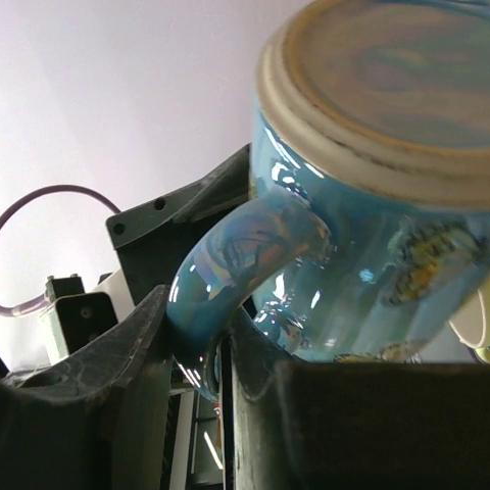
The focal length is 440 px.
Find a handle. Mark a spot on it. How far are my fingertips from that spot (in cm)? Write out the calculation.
Where the fingertips would meet: pixel (195, 295), depth ≈ 14.9 cm
Handle: pixel (273, 230), depth ≈ 12.1 cm
Ahead = object depth - fingertip depth = 12.1 - 14.9 = -2.8 cm
Right of the fingertips ≈ 2.2 cm
Down from the fingertips ≈ -2.1 cm
Total distance = √(ahead² + right² + down²) = √((-2.8)² + 2.2² + (-2.1)²) = 4.1 cm
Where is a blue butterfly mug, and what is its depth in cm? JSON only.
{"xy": [435, 112], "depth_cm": 12.4}
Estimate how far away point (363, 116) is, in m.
0.12
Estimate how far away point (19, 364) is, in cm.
107.2
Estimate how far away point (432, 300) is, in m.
0.14
